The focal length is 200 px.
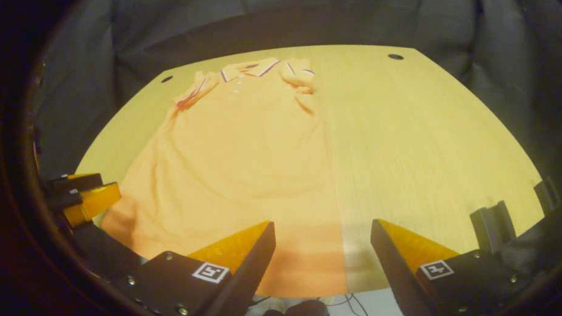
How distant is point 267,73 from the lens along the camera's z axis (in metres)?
0.463

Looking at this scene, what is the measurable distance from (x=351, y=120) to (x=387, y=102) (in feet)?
0.322

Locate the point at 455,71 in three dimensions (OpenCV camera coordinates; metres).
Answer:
(0.677, -0.386, 0.465)

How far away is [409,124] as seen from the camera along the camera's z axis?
26.9 cm

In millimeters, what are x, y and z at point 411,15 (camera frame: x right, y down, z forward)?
(440, -589, 402)

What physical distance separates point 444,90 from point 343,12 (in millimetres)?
475

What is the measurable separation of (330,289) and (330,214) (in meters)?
0.099

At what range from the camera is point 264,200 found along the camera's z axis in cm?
23.4

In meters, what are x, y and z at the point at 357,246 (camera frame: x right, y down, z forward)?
(0.074, 0.108, 0.176)

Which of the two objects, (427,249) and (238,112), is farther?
(238,112)

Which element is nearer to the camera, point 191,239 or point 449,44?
point 191,239

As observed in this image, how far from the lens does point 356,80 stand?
0.385 m

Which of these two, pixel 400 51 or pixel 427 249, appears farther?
pixel 400 51

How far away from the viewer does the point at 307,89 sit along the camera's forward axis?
1.192ft

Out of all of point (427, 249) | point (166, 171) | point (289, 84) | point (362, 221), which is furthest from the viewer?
point (289, 84)

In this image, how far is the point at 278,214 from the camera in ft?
0.721

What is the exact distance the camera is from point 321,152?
26.8 cm

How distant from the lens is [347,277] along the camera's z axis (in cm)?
15.6

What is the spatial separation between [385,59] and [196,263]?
648 millimetres

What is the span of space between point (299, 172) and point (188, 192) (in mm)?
162

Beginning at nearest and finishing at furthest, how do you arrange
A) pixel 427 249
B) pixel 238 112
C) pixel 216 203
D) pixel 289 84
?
pixel 427 249 → pixel 216 203 → pixel 238 112 → pixel 289 84

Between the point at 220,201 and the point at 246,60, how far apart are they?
0.559 metres

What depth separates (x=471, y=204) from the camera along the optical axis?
0.512 feet
